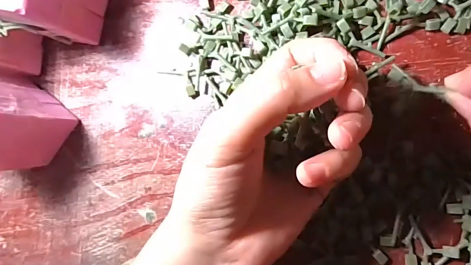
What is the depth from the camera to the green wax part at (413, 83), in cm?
19.2
